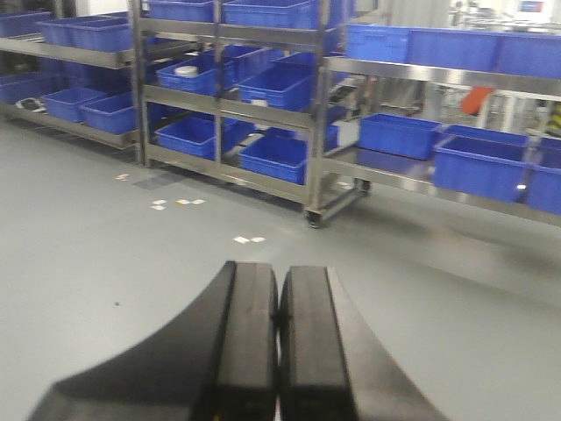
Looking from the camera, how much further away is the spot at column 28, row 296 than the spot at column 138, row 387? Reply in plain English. The additional distance from the camera to the spot at column 28, row 296, beyond the spot at column 138, row 387, is 1.62 meters.
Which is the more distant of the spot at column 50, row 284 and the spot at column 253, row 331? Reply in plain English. Between the spot at column 50, row 284 and the spot at column 253, row 331, the object deeper in the scene is the spot at column 50, row 284.
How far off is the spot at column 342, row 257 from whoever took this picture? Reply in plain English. Seen from the camera, the spot at column 342, row 257 lies at a depth of 2.05 meters.
